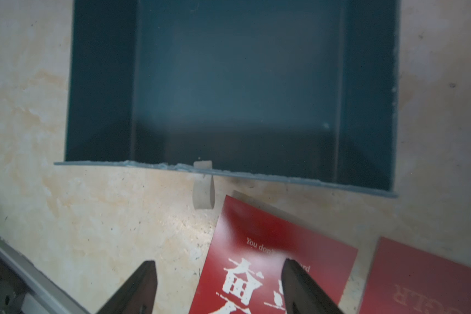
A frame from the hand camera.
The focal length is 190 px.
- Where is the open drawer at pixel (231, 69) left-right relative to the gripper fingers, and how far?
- right: 0.007 m
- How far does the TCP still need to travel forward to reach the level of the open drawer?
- approx. 0.102 m
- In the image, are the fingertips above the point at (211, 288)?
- yes
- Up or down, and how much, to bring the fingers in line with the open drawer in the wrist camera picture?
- up: 0.079 m
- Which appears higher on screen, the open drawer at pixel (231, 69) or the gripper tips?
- the open drawer at pixel (231, 69)
